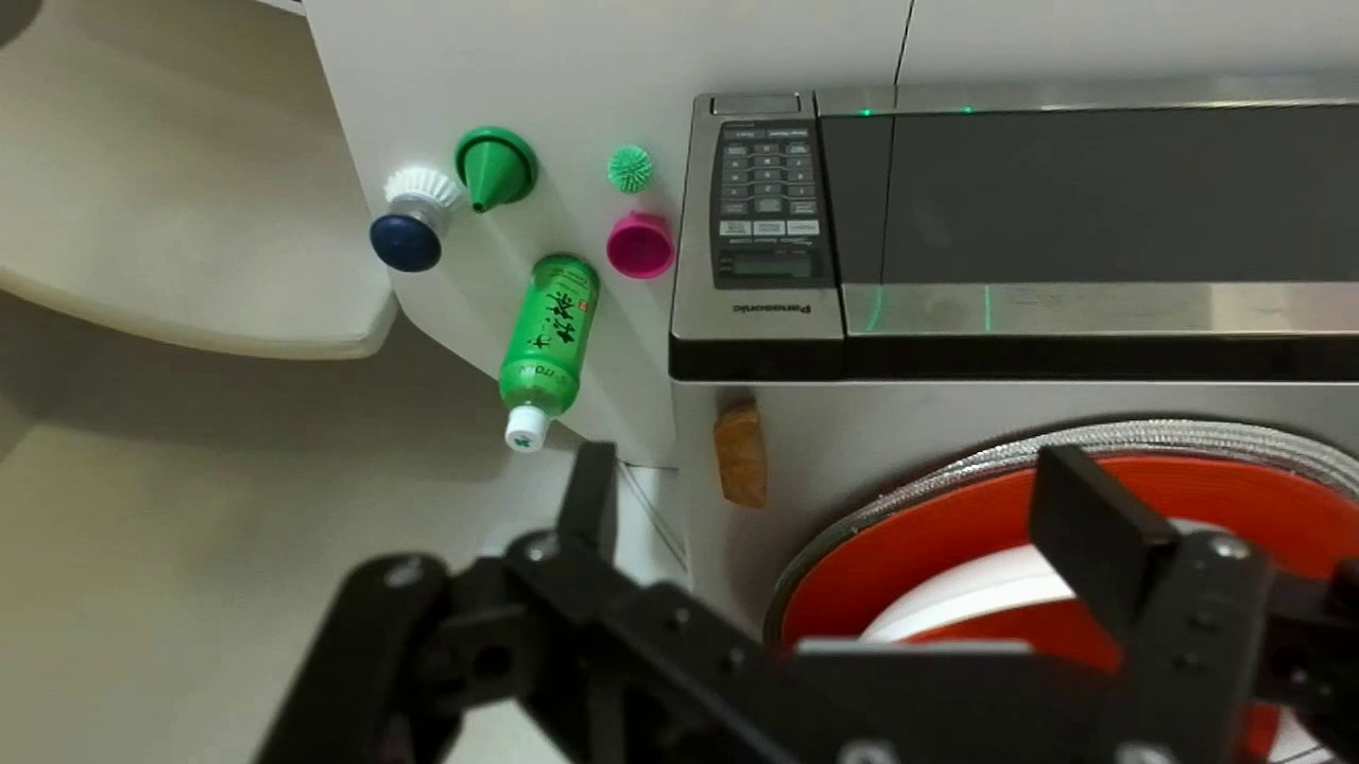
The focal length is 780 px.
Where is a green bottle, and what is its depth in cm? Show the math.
Position in the image: (549, 333)
Endpoints: (513, 332), (584, 356)
Span in the image = √((584 - 513)² + (356 - 332)²) = 75 px
Physical span ≈ 6.2 cm
Distance = focal length × physical span / span in the image = 780 × 6.2 / 75 = 64.5 cm
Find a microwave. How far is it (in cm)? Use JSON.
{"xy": [1116, 195], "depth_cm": 45.5}
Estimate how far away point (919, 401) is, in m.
0.403
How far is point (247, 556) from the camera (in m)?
0.879
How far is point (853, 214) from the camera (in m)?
0.461
